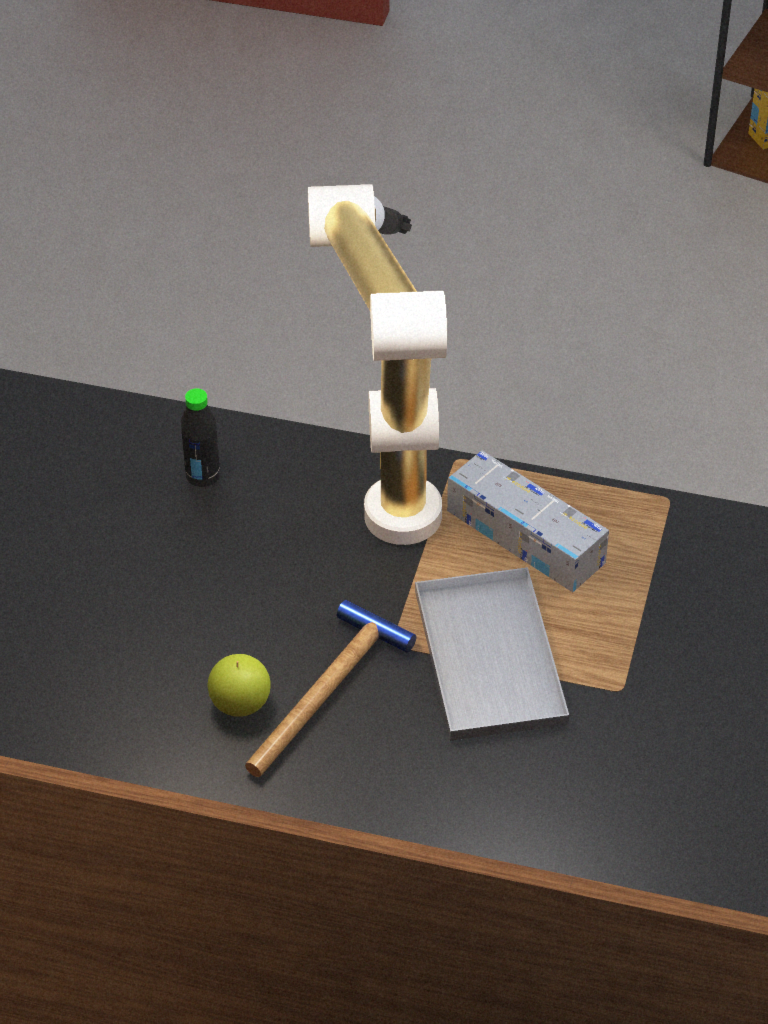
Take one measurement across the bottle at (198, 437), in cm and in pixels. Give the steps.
True size ≈ 4.7 cm
Edges: (182, 439), (216, 436)
Size in pixels = √((216 - 182)² + (439 - 436)²) = 34 px
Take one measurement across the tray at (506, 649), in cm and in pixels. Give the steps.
True size ≈ 15.8 cm
Edges: (433, 667), (547, 640)
Size in pixels = √((547 - 433)² + (667 - 640)²) = 117 px
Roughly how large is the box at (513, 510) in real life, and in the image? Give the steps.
True size ≈ 23.8 cm
Edges: (455, 473), (600, 567)
Size in pixels = √((600 - 455)² + (567 - 473)²) = 173 px
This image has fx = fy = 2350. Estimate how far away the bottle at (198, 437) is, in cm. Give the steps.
Distance from the camera = focal length × true size / size in pixels = 2350 × 4.7 / 34 = 324.9 cm
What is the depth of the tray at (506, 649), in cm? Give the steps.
Distance from the camera = focal length × true size / size in pixels = 2350 × 15.8 / 117 = 317.4 cm
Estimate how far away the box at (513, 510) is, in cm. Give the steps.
Distance from the camera = focal length × true size / size in pixels = 2350 × 23.8 / 173 = 323.3 cm
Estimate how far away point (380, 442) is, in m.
3.117
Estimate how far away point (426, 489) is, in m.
3.277
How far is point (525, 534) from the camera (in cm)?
319.2
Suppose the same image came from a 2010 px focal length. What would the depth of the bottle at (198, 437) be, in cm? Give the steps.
Distance from the camera = focal length × true size / size in pixels = 2010 × 4.7 / 34 = 277.9 cm
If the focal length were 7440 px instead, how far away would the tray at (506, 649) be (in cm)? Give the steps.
Distance from the camera = focal length × true size / size in pixels = 7440 × 15.8 / 117 = 1004.7 cm
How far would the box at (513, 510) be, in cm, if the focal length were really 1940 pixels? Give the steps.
Distance from the camera = focal length × true size / size in pixels = 1940 × 23.8 / 173 = 266.9 cm
